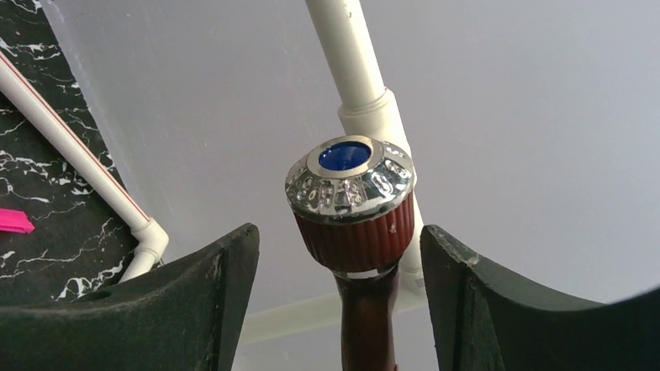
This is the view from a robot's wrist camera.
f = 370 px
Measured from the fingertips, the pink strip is 37.7 centimetres away.
